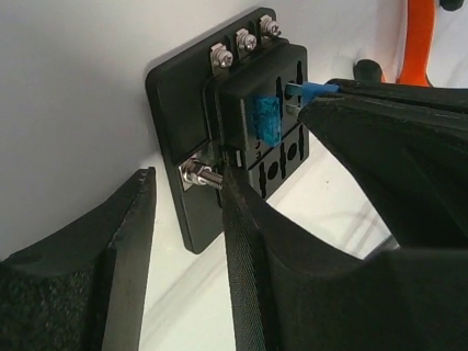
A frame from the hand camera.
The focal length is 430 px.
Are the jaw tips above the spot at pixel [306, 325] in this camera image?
yes

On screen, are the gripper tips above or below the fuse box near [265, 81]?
below

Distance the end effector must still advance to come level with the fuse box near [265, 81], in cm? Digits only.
2.8

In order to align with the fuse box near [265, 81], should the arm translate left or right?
right

